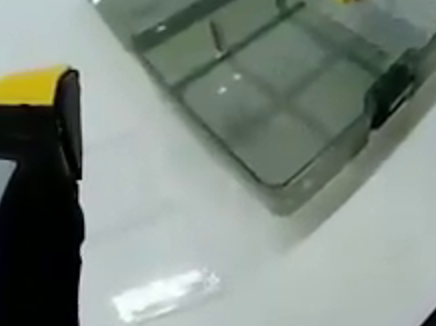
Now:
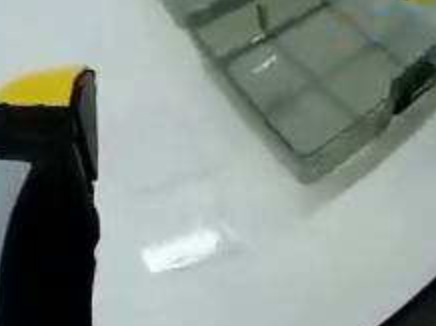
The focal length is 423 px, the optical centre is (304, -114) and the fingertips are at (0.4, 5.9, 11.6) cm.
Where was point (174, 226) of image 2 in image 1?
[143, 270]
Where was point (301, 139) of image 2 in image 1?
[270, 167]
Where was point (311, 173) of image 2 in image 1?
[285, 203]
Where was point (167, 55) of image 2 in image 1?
[117, 82]
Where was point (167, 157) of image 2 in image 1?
[126, 195]
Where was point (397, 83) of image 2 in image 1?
[372, 95]
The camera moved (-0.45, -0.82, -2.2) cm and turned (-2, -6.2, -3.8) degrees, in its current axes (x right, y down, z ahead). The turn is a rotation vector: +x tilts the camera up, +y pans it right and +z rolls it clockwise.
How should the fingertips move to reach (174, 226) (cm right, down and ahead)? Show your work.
Same point in image 1: (143, 270)
Lens distortion: too large to triangulate
Depth by eye ≈ 15.5 cm
Right of the camera ≈ -6.6 cm
Down from the camera ≈ 17.3 cm
Offset = (right, down, depth) - fingertips = (-6.6, 17.3, 15.5) - (0.4, 5.9, 11.6) = (-7.0, 11.4, 3.9) cm
Is that point where the fingertips would close? no
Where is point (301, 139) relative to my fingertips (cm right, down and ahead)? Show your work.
Same point in image 1: (270, 167)
Lens distortion: too large to triangulate
Depth by eye ≈ 20.7 cm
Right of the camera ≈ -0.2 cm
Down from the camera ≈ 14.2 cm
Offset = (right, down, depth) - fingertips = (-0.2, 14.2, 20.7) - (0.4, 5.9, 11.6) = (-0.6, 8.3, 9.1) cm
Is that point where the fingertips would close? no
